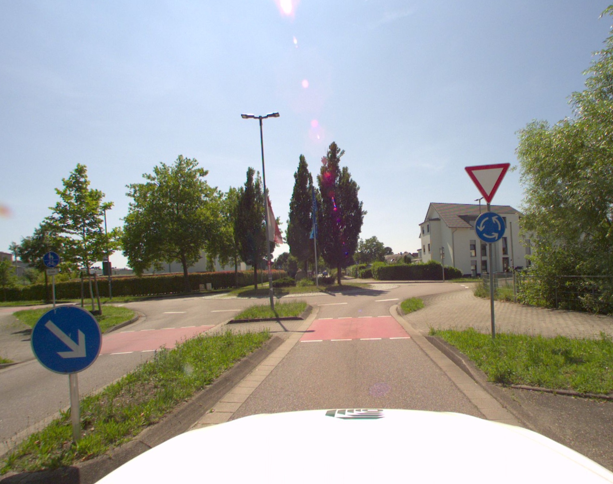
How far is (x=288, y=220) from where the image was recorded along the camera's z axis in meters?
35.6

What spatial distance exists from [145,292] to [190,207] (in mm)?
13816

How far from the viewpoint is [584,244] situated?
9.60 metres

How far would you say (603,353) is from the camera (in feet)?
15.1

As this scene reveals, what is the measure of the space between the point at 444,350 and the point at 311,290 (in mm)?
19544

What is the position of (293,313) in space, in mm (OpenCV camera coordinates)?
(-448, 2606, 12968)

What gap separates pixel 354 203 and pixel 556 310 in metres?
19.8

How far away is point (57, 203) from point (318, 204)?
16394mm

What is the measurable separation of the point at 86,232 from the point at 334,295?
43.3ft

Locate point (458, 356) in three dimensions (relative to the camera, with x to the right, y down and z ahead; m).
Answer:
(2.52, 1.86, 5.44)

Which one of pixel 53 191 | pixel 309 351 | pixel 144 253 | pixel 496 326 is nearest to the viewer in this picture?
pixel 309 351

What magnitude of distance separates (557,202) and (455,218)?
39855 millimetres

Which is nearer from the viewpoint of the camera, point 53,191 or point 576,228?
point 576,228

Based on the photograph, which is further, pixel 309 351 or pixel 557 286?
pixel 557 286

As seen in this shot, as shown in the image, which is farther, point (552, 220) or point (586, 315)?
point (552, 220)

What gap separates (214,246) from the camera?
1521 inches

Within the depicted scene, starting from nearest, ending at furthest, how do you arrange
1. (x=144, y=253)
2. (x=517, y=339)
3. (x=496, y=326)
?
(x=517, y=339) < (x=496, y=326) < (x=144, y=253)

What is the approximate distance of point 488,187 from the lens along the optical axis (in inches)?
255

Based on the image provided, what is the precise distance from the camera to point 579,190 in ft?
25.7

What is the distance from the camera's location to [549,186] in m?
9.98

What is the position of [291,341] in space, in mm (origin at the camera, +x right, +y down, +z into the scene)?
(-347, 2339, 8368)

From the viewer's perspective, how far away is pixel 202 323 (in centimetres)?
1353

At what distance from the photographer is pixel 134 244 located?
124 feet
